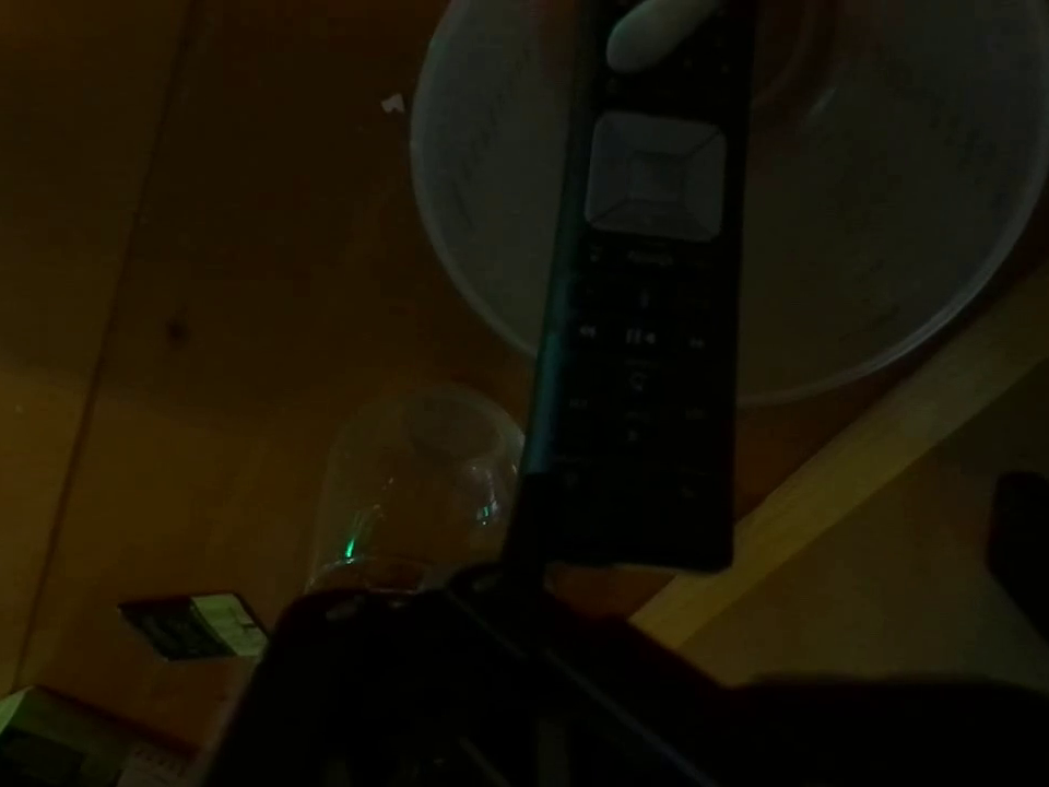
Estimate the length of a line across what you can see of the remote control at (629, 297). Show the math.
Physical size ~ 12.6 cm
Opposite edges: (618, 563), (640, 72)
Apparent size = sqrt((640 - 618)**2 + (563 - 72)**2) = 491 px
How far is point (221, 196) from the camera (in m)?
0.31
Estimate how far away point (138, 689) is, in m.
0.56
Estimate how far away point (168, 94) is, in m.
0.29
